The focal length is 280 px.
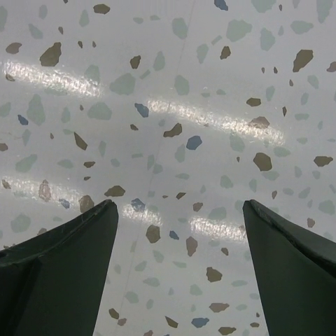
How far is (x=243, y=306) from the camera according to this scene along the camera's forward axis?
11.44 inches

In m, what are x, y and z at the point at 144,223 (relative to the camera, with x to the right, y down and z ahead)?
(-0.023, 0.055, 0.274)

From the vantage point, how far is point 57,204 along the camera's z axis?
26.9 centimetres

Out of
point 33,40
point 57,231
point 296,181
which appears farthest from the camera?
point 296,181

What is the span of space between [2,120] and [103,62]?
0.106 meters

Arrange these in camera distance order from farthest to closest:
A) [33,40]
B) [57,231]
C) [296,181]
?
[296,181]
[33,40]
[57,231]

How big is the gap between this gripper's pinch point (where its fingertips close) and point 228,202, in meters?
0.136

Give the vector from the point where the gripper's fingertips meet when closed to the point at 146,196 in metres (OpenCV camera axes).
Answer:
(-0.027, 0.007, 0.121)

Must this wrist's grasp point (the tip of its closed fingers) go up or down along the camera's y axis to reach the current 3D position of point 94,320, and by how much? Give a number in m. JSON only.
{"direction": "down", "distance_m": 0.042}

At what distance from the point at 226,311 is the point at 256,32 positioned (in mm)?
283

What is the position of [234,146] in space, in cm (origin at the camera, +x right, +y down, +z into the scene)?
(6.5, -2.1, 26.4)

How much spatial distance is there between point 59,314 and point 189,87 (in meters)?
0.215

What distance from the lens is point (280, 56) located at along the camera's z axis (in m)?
0.252

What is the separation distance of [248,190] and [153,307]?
15.7 cm

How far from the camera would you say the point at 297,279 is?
0.079m

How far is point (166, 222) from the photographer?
0.899 feet

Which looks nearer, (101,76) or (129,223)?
(101,76)

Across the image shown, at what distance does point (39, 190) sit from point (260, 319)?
268 mm

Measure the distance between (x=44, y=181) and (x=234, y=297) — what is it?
0.228 meters

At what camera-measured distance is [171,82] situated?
0.254 meters

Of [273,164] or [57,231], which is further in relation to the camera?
[273,164]

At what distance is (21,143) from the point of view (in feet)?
0.851

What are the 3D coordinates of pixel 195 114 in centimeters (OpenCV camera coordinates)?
(2.5, -5.0, 25.9)

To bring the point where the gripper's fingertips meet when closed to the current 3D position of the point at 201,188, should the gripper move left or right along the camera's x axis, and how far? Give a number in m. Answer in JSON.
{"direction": "right", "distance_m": 0.027}

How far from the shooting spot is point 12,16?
0.243m

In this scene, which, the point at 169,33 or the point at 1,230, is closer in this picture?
the point at 169,33

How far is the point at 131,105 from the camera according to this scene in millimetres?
256
